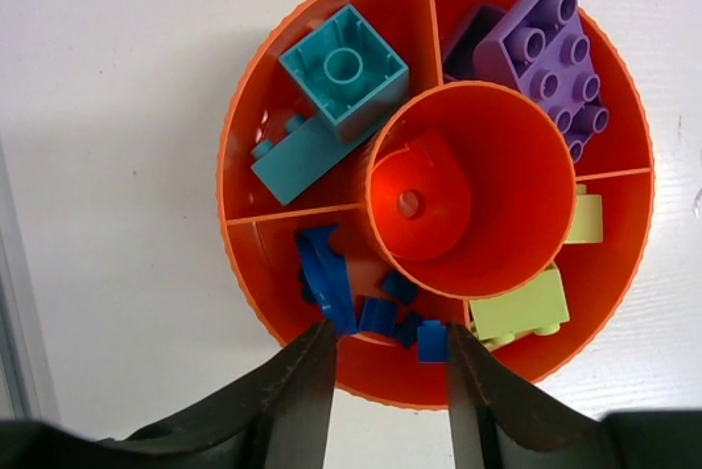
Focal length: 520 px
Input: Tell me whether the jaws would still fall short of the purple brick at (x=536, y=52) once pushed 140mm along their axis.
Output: nope
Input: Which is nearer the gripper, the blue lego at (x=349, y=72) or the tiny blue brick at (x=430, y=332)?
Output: the tiny blue brick
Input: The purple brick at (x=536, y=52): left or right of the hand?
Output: right
